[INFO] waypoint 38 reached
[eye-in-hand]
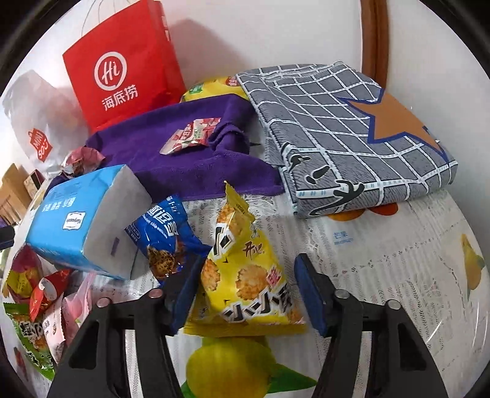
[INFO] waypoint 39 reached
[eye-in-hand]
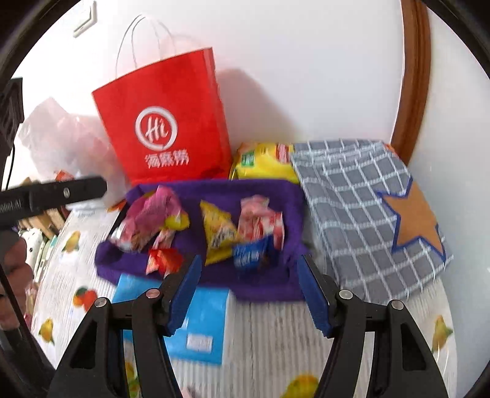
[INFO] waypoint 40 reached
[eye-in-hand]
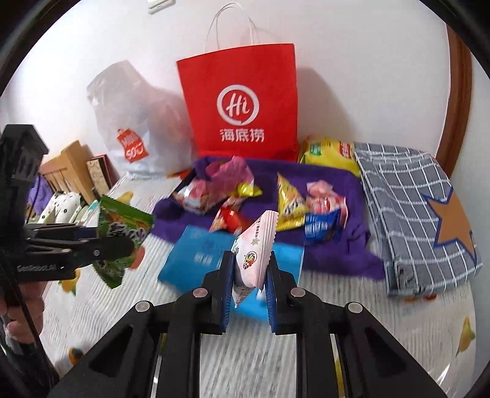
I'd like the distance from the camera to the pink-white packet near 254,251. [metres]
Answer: 0.104
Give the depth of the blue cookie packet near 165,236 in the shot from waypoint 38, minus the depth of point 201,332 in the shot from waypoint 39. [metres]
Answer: -0.038
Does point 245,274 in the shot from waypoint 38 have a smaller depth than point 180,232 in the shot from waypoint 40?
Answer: yes
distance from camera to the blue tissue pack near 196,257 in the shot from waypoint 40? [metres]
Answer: 0.201
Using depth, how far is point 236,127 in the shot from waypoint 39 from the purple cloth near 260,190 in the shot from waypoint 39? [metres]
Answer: 0.174
